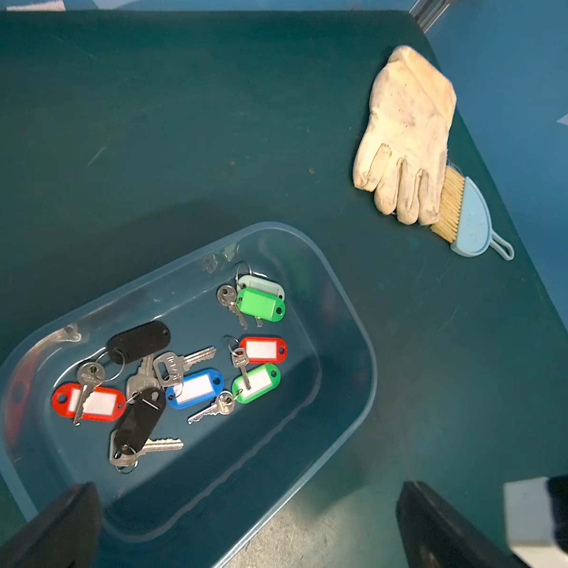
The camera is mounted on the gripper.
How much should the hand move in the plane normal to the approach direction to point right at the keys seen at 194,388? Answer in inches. left 1.8 and down 3.5
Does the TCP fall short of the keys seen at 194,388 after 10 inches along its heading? no
